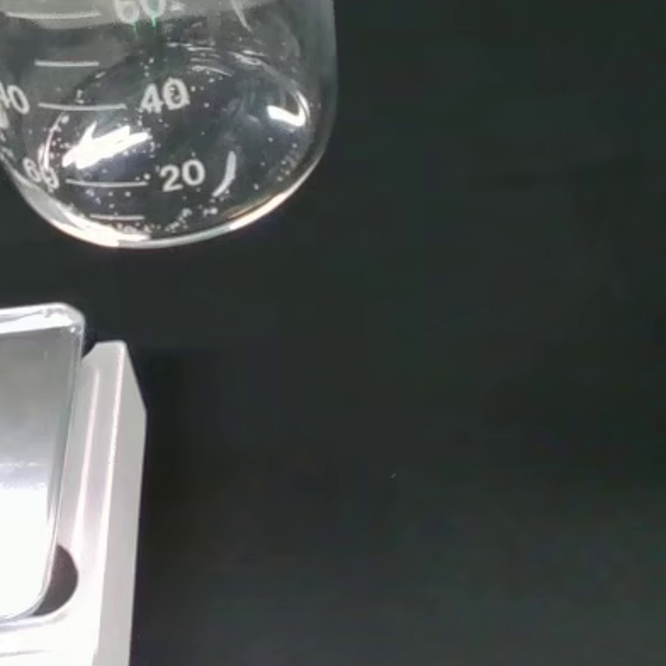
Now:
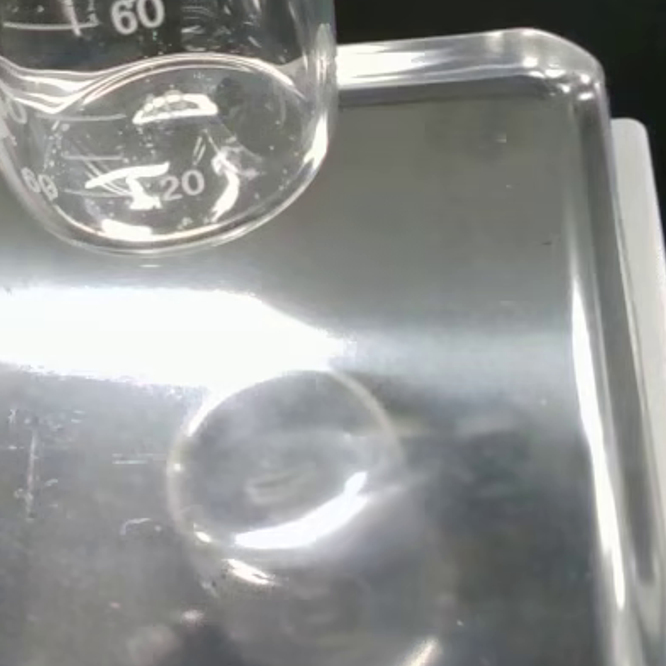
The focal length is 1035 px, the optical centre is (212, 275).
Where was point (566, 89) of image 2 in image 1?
[72, 330]
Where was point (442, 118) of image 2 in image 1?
[20, 345]
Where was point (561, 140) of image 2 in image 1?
[68, 352]
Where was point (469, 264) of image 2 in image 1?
[20, 408]
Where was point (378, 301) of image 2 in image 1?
out of view
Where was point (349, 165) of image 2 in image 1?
out of view
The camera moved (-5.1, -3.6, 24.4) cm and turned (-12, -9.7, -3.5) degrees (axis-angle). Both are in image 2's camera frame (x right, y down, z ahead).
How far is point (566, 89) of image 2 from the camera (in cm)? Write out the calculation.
In image 1: (72, 330)
Lens distortion: small
Corrected for the turn = (72, 330) rotated by (12, 9.7, 3.5) degrees = (252, 109)
Shift in x = 252 - 566 = -314 px
Pixels from centre = 252 - 212 = 40 px
Depth = (focal length × move right - pixels from centre × move ahead) / shift = (1035 × (-5.1) - 40 × 24.4) / (-314) = (-5278.5 - 976) / (-314) = -6254.5 / (-314) = 19.9 cm
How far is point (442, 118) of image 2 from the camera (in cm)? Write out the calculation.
In image 1: (20, 345)
Lens distortion: small
Corrected for the turn = (20, 345) rotated by (12, 9.7, 3.5) degrees = (200, 121)
Shift in x = 200 - 442 = -242 px
Pixels from centre = 200 - 212 = -12 px
Depth = (focal length × move right - pixels from centre × move ahead) / shift = (1035 × (-5.1) - (-12) × 24.4) / (-242) = (-5278.5 - (-292.8)) / (-242) = -4985.7 / (-242) = 20.6 cm
